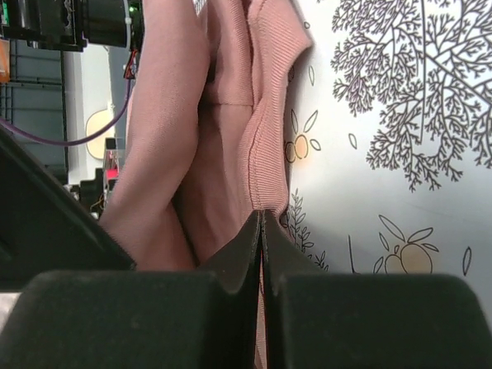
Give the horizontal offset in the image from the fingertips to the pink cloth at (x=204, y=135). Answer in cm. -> Left by 3.1 cm.
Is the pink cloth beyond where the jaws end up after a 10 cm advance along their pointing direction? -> No.
